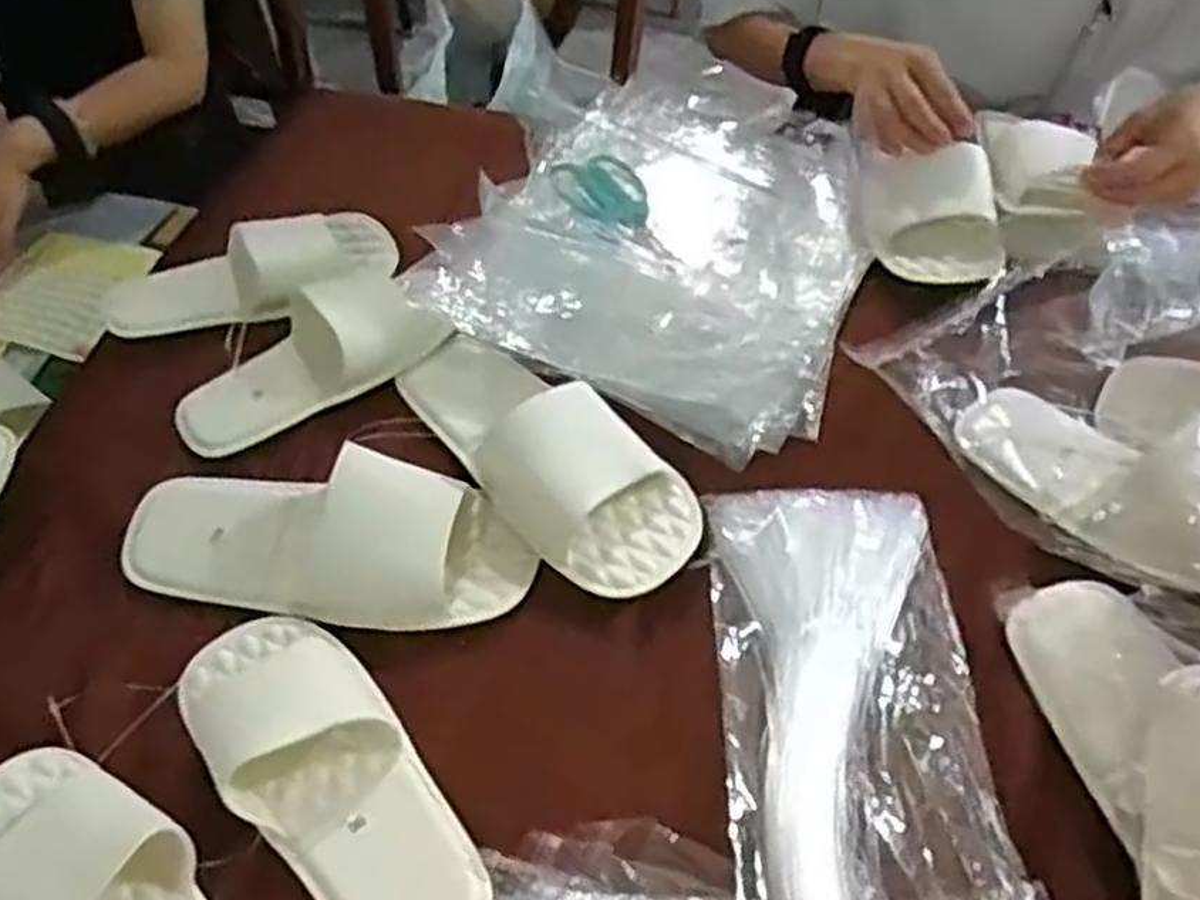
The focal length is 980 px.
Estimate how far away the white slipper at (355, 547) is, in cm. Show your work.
Edges: (141, 500), (539, 568)
Actual size across the line of sight ≈ 26.2 cm
Apparent size = sqrt((539 - 141)^2 + (568 - 500)^2) = 404 px
Depth = focal length * actual size / apparent size = 980 * 26.2 / 404 = 63.6 cm
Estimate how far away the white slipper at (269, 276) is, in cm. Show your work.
Edges: (102, 301), (400, 258)
Actual size across the line of sight ≈ 25.5 cm
Apparent size = sqrt((400 - 102)^2 + (301 - 258)^2) = 301 px
Depth = focal length * actual size / apparent size = 980 * 25.5 / 301 = 83.0 cm
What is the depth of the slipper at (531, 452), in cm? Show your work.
Edges: (437, 350), (673, 576)
Actual size across the line of sight ≈ 22.5 cm
Apparent size = sqrt((673 - 437)^2 + (576 - 350)^2) = 327 px
Depth = focal length * actual size / apparent size = 980 * 22.5 / 327 = 67.4 cm
